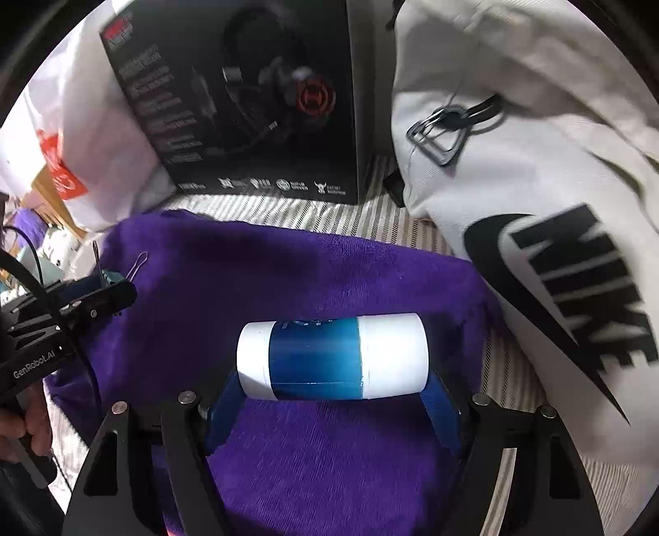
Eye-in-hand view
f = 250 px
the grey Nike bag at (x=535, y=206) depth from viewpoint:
8 centimetres
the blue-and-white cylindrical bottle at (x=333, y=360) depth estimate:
9 centimetres
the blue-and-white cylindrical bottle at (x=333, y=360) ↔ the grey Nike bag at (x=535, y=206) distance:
11 centimetres
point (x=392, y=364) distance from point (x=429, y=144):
12 centimetres
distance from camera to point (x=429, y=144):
12 centimetres
